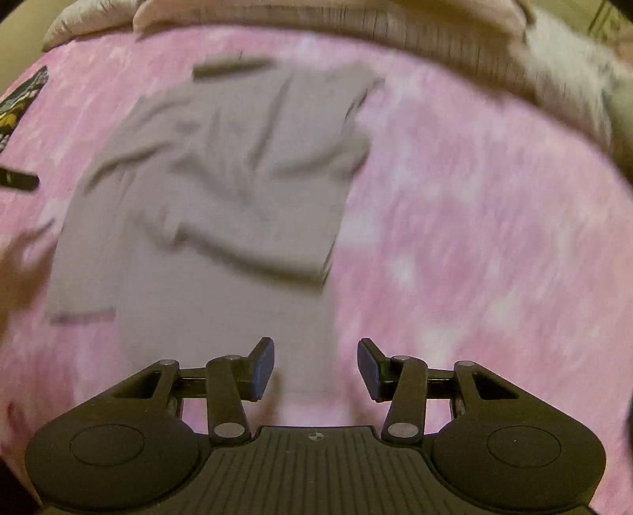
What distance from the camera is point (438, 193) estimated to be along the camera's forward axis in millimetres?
289

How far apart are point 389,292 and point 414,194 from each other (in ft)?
0.373

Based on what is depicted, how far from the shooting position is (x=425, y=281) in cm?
25.0

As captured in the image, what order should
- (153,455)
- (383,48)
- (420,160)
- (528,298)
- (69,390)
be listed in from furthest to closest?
(383,48), (420,160), (528,298), (69,390), (153,455)

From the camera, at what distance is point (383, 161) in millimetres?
303

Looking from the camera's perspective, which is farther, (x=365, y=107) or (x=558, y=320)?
(x=365, y=107)

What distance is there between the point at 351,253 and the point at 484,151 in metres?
0.249

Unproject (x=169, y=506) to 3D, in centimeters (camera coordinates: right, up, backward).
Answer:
(-2.3, -3.8, -3.3)

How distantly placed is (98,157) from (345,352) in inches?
15.26

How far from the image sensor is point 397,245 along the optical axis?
264 mm

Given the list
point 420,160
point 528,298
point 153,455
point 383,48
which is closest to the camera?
point 153,455

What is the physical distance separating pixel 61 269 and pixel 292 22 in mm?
552

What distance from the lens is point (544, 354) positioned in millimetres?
223

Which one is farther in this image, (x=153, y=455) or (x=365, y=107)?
(x=365, y=107)

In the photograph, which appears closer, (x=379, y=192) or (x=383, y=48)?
(x=379, y=192)

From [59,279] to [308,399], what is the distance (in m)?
0.284

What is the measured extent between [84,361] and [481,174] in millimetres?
475

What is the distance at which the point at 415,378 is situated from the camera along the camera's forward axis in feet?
0.266

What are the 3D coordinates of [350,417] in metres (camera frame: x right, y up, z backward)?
(0.032, -0.110, -0.204)

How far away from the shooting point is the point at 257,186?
0.937ft

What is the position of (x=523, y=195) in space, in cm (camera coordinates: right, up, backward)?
(27.5, 9.8, -29.6)

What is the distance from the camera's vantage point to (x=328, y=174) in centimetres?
29.3

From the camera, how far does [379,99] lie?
0.347 meters
